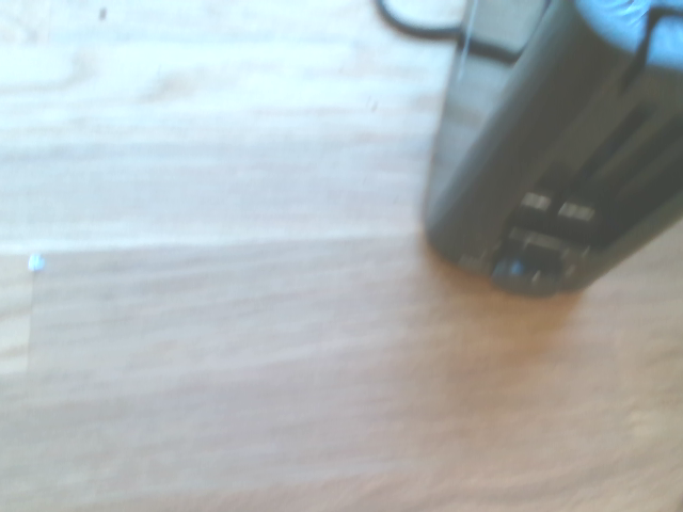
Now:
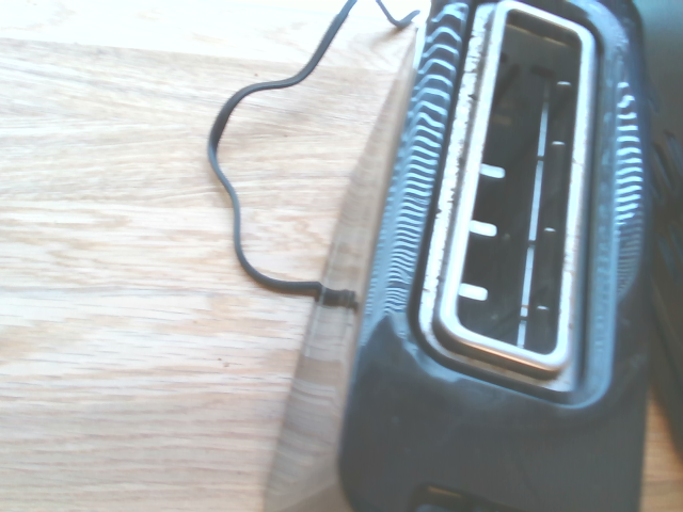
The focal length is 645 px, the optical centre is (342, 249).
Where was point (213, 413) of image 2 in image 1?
[366, 149]
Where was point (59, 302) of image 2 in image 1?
[215, 51]
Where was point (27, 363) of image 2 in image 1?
[194, 103]
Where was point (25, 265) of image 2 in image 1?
[180, 18]
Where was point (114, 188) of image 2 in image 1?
out of view
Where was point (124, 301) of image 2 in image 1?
[273, 50]
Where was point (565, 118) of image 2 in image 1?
out of view
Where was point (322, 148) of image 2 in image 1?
out of view
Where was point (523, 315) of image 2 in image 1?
out of view
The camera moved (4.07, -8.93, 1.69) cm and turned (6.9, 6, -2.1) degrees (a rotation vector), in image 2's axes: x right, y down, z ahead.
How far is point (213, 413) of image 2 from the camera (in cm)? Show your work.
Same point in image 1: (366, 149)
Lens distortion: small
Corrected for the turn = (366, 149) rotated by (-6.9, -6, 2.1) degrees = (301, 227)
Shift in y = 227 − 413 = -186 px
Pixels from centre = 227 − 249 = -22 px
Depth = (focal length × move down − pixels from centre × move ahead) / shift = (645 × (-8.93) − (-22) × 1.69) / (-186) = (-5759.85 − (-37.18)) / (-186) = -5722.67 / (-186) = 30.8 cm
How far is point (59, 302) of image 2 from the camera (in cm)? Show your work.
Same point in image 1: (215, 51)
Lens distortion: small
Corrected for the turn = (215, 51) rotated by (-6.9, -6, 2.1) degrees = (154, 124)
Shift in y = 124 − 302 = -178 px
Pixels from centre = 124 − 249 = -125 px
Depth = (focal length × move down − pixels from centre × move ahead) / shift = (645 × (-8.93) − (-125) × 1.69) / (-178) = (-5759.85 − (-211.25)) / (-178) = -5548.6 / (-178) = 31.2 cm
